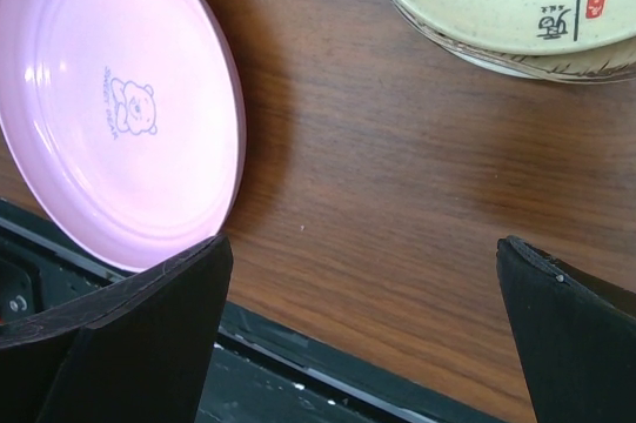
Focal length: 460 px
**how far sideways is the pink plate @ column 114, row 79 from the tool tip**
The lateral shift required before the jaws line up with the pink plate is 15.3 cm left.

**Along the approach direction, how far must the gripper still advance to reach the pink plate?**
The fingertips would draw level with the pink plate after a forward move of 15.1 cm.

